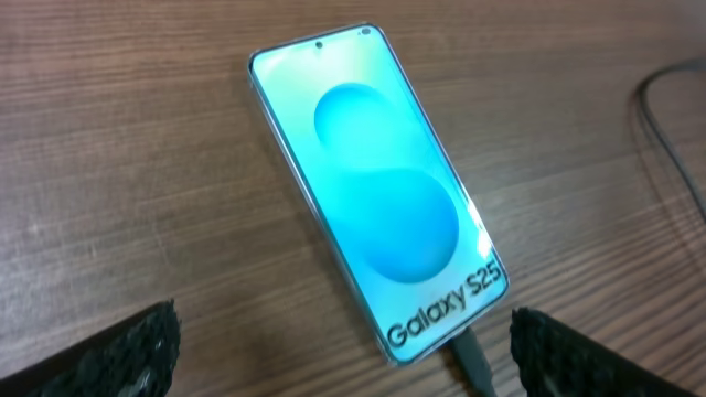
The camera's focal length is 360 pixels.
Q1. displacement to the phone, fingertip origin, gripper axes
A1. 1.4 centimeters to the right / 0.6 centimeters up / 7.2 centimeters forward

